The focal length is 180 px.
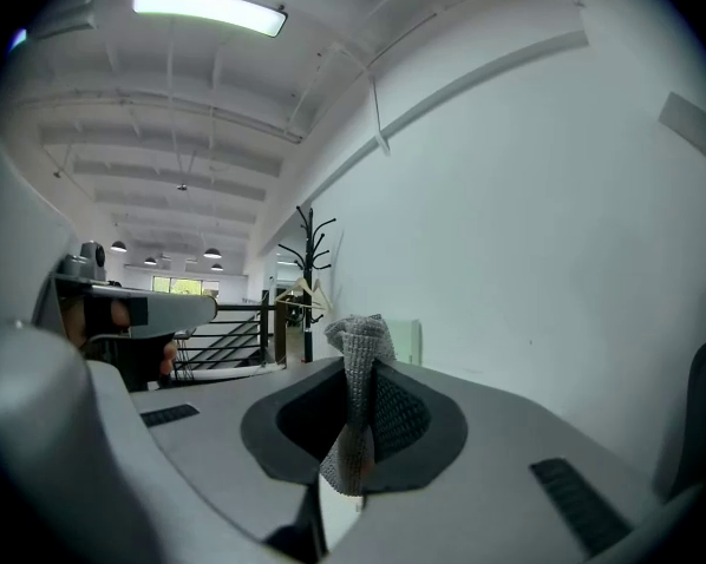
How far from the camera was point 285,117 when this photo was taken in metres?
1.750

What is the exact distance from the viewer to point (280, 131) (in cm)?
195.1

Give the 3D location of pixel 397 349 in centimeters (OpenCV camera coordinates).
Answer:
(18.1, 28.1, 70.2)

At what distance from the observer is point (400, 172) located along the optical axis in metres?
0.824

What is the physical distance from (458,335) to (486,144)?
748 mm

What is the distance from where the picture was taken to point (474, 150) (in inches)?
20.63

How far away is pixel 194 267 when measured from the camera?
16.653 feet

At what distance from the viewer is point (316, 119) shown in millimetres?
1782

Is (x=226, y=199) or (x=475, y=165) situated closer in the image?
(x=475, y=165)

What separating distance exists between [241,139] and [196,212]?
260.0 cm

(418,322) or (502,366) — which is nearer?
(502,366)

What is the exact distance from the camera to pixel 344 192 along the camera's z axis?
123.8 centimetres

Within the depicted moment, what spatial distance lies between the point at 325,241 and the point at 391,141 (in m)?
0.866

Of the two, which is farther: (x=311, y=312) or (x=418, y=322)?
(x=311, y=312)

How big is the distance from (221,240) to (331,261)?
19.393 feet

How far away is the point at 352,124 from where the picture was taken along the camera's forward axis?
3.747 ft

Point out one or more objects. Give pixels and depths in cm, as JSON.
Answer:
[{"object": "cloth", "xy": [358, 333], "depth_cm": 10.1}]

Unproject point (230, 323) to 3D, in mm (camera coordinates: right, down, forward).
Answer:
(-2231, 783, 2899)
